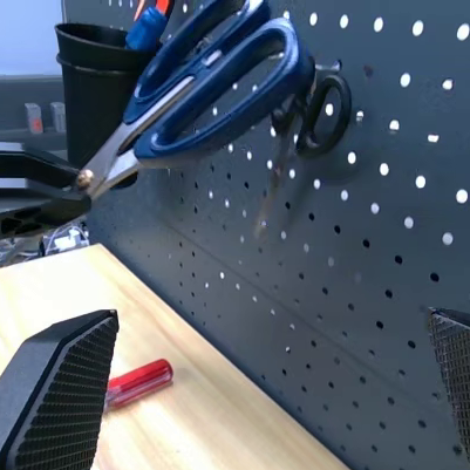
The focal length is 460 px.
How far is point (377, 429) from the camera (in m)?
0.31
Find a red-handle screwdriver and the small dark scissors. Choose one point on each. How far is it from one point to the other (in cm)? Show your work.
Red-handle screwdriver: pixel (138, 380), depth ≈ 40.9 cm
Small dark scissors: pixel (307, 117), depth ≈ 26.8 cm
Gap across the image ≈ 22.1 cm
Depth gap = 40.9 − 26.8 = 14.1 cm
Total distance = √(gap across the image² + depth gap²) = √(22.1² + 14.1²) = 26.2 cm
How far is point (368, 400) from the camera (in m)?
0.31
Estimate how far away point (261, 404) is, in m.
0.40
